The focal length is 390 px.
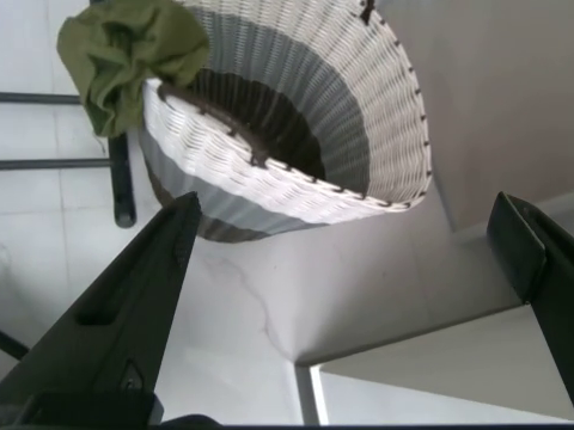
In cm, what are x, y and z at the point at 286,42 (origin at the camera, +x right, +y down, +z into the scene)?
(-0.2, -30.8, 68.8)

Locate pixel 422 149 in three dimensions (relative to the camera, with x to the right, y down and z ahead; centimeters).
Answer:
(20.0, -9.7, 56.1)

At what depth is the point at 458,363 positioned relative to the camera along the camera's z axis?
0.561 meters

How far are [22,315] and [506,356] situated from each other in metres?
0.814

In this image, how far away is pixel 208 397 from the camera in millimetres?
784

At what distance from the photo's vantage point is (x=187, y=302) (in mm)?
812

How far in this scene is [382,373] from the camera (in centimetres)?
61.3

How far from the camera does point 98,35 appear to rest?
0.374 metres

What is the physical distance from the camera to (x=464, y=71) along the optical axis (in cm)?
104.1

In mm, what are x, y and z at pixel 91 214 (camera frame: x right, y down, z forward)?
(-392, -2, 801)

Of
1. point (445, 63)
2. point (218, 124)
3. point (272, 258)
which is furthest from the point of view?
point (445, 63)

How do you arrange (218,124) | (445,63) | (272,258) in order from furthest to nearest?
(445,63), (272,258), (218,124)

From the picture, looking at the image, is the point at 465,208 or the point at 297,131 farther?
the point at 465,208

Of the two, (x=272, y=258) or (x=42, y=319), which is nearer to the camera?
(x=42, y=319)

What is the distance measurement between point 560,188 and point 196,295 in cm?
85.0

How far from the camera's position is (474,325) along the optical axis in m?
0.882

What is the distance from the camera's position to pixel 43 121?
814mm

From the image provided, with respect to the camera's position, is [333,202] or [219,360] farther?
[219,360]

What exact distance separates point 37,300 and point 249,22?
62.8 cm

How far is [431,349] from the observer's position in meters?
0.703

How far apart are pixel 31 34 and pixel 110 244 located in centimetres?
48.3

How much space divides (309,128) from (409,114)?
0.284 m

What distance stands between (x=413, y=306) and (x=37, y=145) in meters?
0.931
